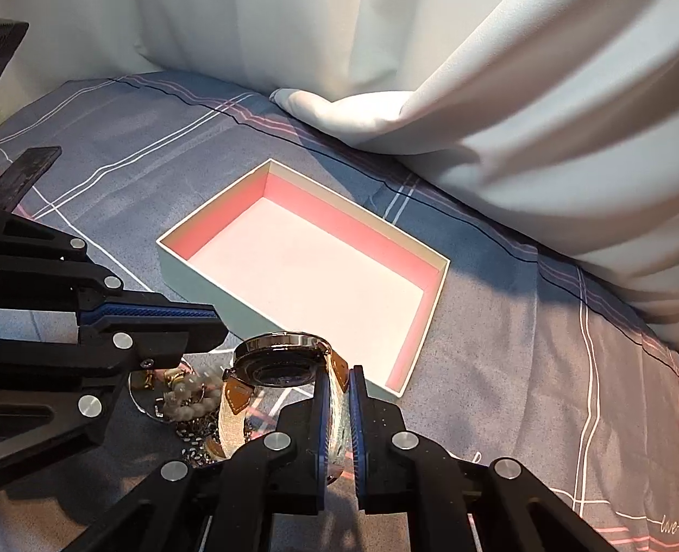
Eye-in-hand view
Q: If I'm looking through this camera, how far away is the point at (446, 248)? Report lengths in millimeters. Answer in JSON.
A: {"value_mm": 375}
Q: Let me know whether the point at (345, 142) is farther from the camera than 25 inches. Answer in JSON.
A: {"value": false}
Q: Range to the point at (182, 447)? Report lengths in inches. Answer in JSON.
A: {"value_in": 7.1}
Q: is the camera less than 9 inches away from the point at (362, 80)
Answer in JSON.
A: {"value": false}
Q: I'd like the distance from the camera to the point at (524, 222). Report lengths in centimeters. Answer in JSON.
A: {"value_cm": 37.0}
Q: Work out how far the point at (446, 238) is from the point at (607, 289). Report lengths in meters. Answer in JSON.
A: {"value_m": 0.333}
